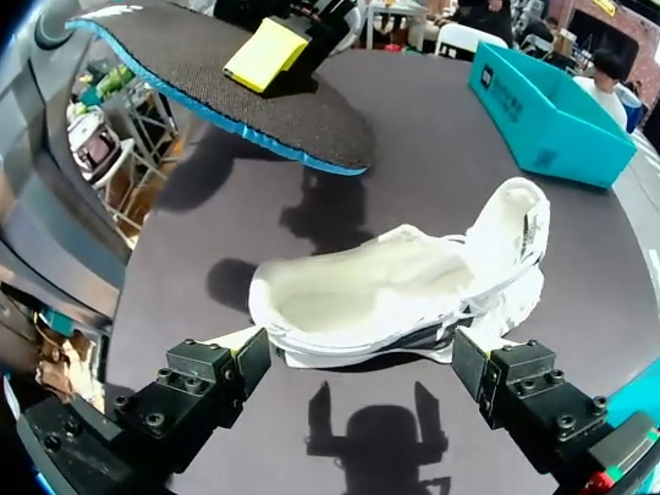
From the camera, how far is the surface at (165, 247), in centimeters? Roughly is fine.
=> 32 centimeters
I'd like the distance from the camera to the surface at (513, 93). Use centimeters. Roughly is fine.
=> 32 centimeters
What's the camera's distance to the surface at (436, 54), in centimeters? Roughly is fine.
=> 108 centimeters
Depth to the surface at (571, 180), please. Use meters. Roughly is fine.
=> 0.33 meters
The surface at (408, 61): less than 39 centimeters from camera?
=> No
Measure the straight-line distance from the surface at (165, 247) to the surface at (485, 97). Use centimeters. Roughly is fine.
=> 69 centimeters
